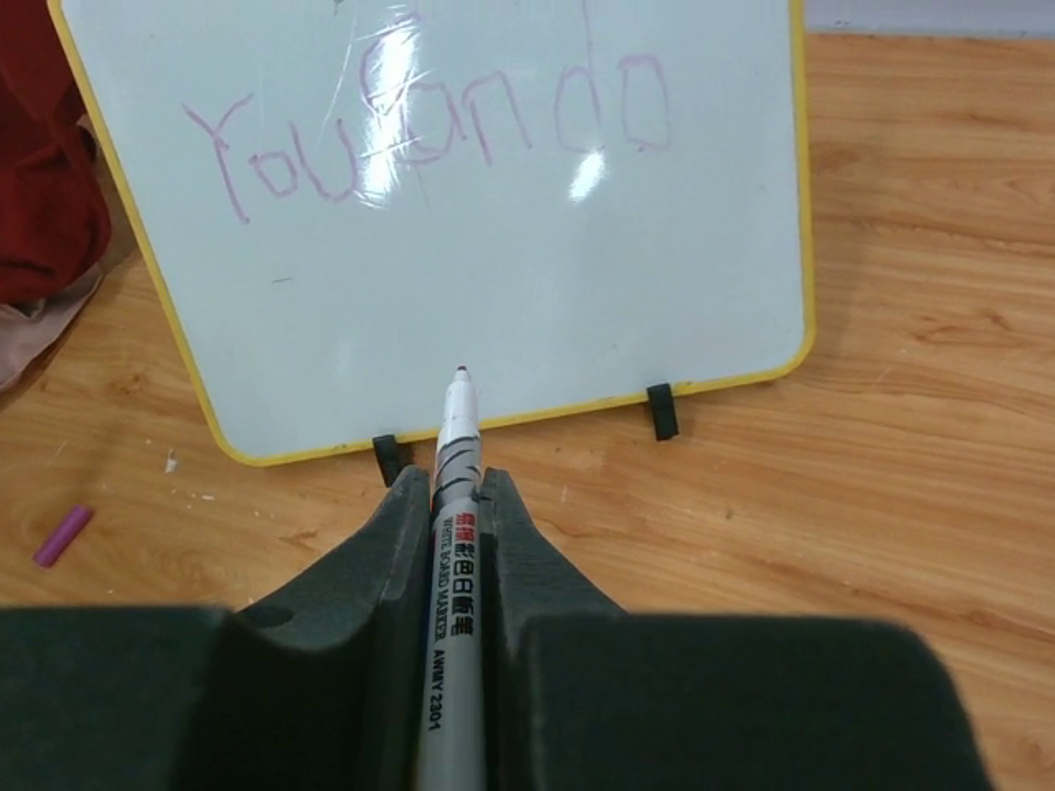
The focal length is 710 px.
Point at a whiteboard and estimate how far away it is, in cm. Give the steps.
Position in the image: (445, 185)
Edge pixels: (135, 232), (806, 232)
Size in pixels = 806 - 135 = 671 px
Physical size: about 34.9 cm
Depth = focal length * physical size / size in pixels = 710 * 34.9 / 671 = 36.9 cm
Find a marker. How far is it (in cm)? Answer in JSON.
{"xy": [450, 720], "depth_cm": 8.3}
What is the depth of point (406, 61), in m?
0.338
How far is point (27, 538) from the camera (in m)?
0.460
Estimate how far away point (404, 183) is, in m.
0.360
